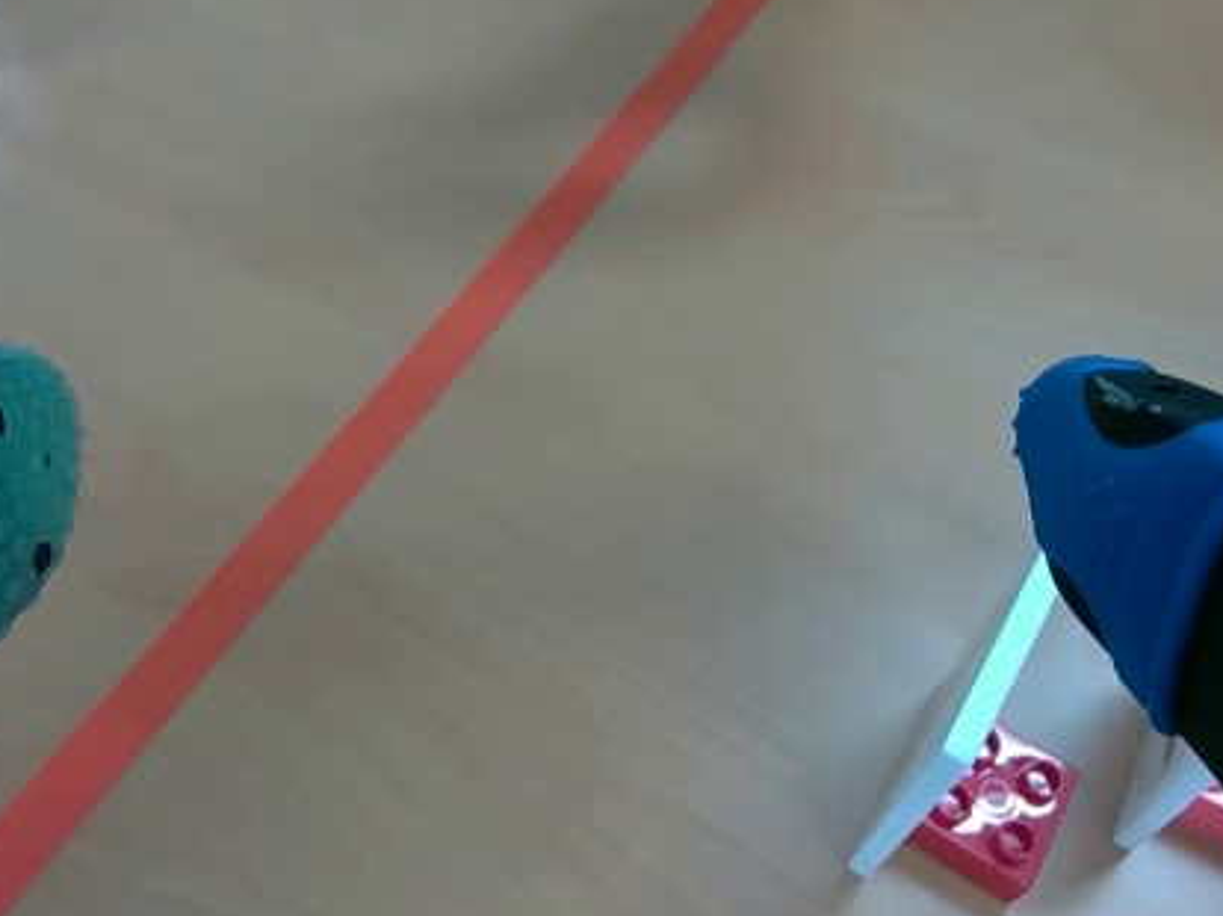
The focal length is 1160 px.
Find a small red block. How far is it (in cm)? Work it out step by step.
Position in the image: (991, 828)
Opposite edges: (961, 876), (1039, 751)
Size in the image = √((1039 − 961)² + (876 − 751)²) = 147 px
True size ≈ 3.6 cm
Distance = focal length × true size / size in the image = 1160 × 3.6 / 147 = 28.4 cm
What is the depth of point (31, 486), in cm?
10.1
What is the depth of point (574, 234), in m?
0.411
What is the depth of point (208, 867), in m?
0.297
